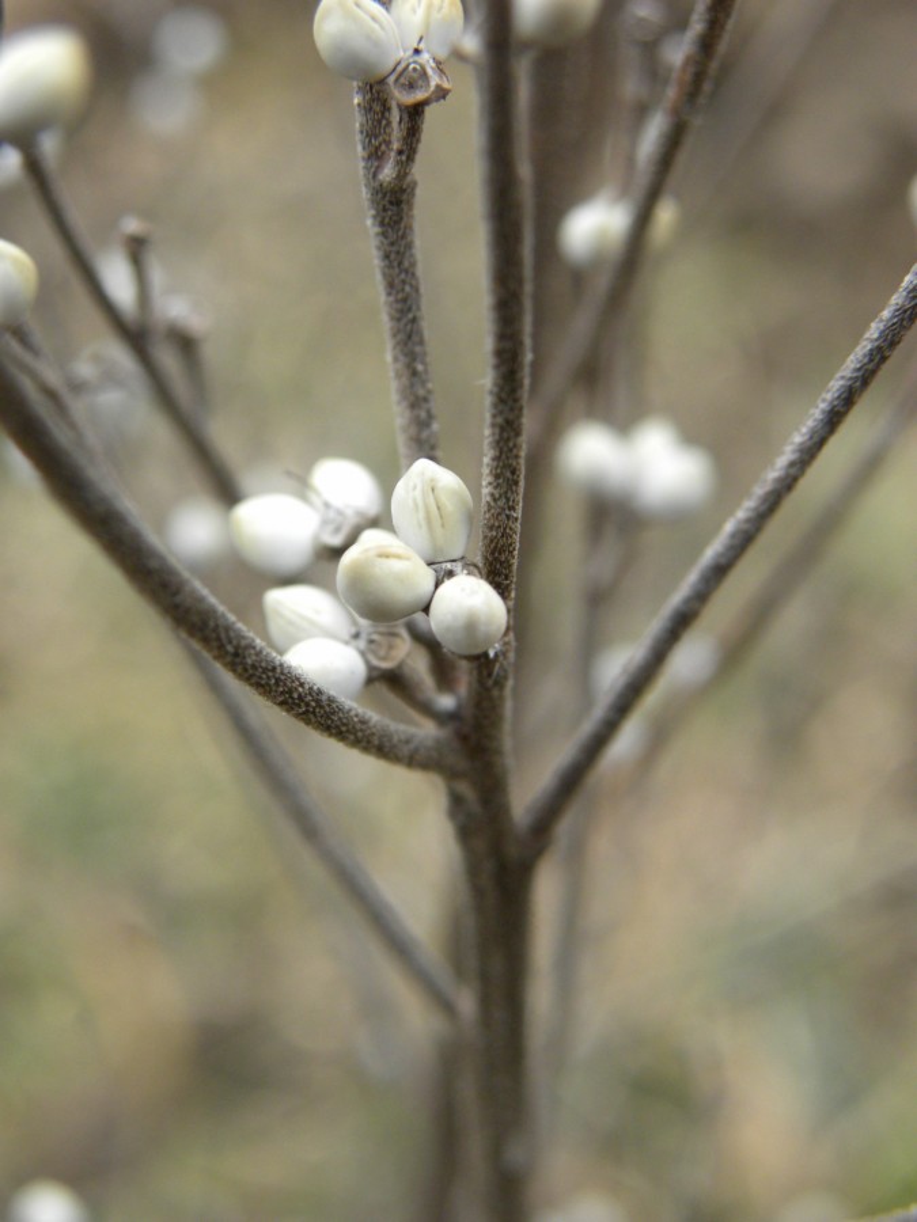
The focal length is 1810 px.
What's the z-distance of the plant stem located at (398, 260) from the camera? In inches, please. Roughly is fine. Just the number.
2
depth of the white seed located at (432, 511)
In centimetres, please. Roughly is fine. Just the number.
6
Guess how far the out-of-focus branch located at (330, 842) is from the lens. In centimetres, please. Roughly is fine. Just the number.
8
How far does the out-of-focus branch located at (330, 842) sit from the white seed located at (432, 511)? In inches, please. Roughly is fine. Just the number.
1
